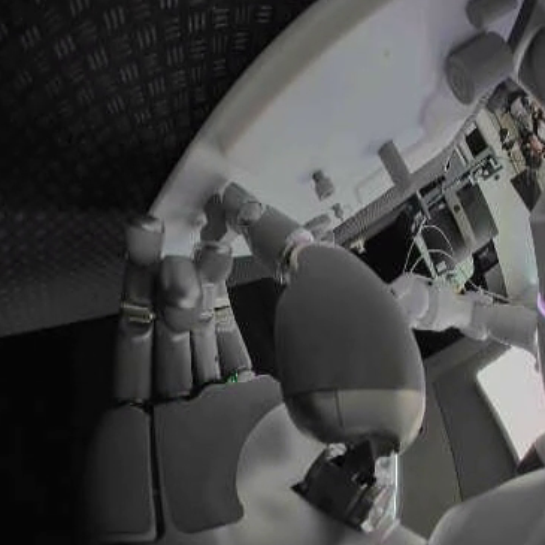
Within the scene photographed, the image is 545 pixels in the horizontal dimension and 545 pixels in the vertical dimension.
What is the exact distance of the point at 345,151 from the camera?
12.5cm

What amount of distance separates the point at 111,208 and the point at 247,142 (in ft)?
0.267

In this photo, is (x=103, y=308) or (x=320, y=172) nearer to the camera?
(x=320, y=172)

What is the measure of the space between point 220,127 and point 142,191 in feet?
0.177

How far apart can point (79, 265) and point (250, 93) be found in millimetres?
146

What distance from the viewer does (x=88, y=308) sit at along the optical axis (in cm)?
16.4

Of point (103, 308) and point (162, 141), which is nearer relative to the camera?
point (162, 141)

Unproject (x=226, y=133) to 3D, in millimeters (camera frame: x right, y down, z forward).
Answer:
(-19, -47, 76)

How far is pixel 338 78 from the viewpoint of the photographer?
6.7cm

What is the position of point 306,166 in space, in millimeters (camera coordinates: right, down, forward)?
(22, -53, 119)

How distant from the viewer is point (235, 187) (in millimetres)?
113

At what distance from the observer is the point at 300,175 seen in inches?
4.93

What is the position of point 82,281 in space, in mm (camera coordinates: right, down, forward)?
(-156, 8, 121)

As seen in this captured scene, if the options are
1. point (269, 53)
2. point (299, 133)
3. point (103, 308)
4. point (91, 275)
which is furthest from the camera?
point (103, 308)

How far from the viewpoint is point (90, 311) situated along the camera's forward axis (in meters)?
0.170

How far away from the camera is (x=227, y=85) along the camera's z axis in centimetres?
7.0

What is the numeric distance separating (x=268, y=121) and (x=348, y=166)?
0.330 ft

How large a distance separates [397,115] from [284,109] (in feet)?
0.336

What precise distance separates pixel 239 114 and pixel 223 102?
0.037 feet

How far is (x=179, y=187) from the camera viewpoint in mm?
100

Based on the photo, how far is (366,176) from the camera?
0.231m

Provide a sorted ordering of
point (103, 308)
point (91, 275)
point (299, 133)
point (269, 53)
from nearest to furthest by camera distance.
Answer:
point (269, 53) < point (299, 133) < point (91, 275) < point (103, 308)

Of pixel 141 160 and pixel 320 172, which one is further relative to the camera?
pixel 320 172
